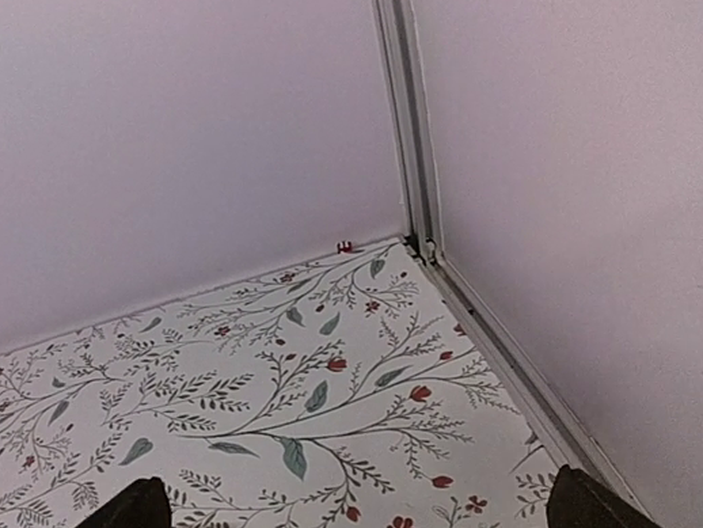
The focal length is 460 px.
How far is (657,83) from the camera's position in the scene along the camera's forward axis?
163mm

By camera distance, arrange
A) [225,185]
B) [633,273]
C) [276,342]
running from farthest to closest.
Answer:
[225,185], [276,342], [633,273]

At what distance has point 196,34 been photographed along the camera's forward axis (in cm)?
38.7

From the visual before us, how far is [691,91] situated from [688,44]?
2.0 cm

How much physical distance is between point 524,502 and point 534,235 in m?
0.183

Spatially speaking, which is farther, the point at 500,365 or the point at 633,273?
the point at 500,365

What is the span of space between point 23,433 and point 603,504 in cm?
45.7

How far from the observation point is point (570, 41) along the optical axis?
0.211 m

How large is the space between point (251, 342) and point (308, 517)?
18.3cm

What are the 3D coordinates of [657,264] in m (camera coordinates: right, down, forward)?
(0.153, -0.001, 0.197)

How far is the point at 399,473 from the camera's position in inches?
10.52

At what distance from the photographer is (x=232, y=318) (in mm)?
438

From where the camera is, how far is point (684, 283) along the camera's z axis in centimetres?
18.0

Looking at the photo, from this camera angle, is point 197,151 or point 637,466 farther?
point 197,151

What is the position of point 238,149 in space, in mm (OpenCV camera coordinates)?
(-115, -116, 452)

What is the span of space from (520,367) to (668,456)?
13.9cm

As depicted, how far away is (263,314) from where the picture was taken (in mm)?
433

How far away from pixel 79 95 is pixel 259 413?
34.5 cm

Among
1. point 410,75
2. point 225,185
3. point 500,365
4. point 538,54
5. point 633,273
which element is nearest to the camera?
point 633,273

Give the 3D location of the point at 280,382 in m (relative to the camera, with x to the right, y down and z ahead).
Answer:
(-0.056, 0.093, 0.354)

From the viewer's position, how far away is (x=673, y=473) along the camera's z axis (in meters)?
0.199

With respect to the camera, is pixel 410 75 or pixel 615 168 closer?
pixel 615 168

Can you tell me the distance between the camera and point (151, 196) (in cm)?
45.0
